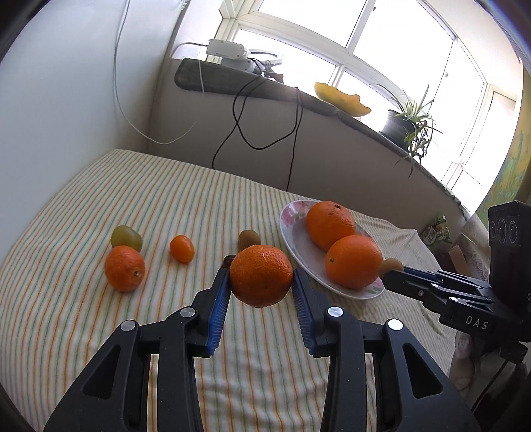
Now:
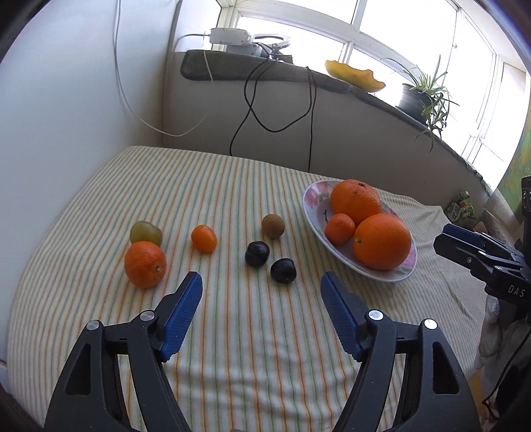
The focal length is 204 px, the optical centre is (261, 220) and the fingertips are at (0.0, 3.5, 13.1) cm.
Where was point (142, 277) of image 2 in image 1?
[121, 281]
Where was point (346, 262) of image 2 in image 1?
[318, 279]
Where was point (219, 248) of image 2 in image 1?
[196, 258]
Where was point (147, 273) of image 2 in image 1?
[126, 277]
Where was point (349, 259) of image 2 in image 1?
[321, 276]
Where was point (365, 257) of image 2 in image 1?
[337, 275]
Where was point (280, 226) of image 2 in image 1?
[256, 241]
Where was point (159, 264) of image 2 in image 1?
[139, 269]
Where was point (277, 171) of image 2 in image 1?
[257, 188]
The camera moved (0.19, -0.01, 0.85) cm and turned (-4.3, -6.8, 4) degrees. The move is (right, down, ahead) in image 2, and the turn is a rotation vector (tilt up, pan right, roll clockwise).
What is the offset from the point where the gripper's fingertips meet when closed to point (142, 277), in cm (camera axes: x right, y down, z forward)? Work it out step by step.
Match in image 1: (121, 281)
Lens distortion: too large to triangulate
Depth ≈ 13.2 cm
Right of the camera ≈ -9.1 cm
Down from the camera ≈ 4.4 cm
From the fingertips = (right, down, depth) − fingertips = (-9.1, 4.4, 13.2) − (0.0, 3.5, 13.1) = (-9.1, 0.9, 0.1) cm
Between the fingers? no
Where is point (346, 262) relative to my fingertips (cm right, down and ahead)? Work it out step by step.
Match in image 1: (318, 279)
Lens distortion: small
With the camera's turn undone = (318, 279) rotated by (4.3, 6.8, -4) degrees = (347, 260)
Parallax in y = 260 − 262 = -2 px, too small to triangulate
Depth ≈ 17.5 cm
Right of the camera ≈ 7.9 cm
Down from the camera ≈ 3.9 cm
From the fingertips = (right, down, depth) − fingertips = (7.9, 3.9, 17.5) − (0.0, 3.5, 13.1) = (7.9, 0.4, 4.4) cm
Between the fingers? no
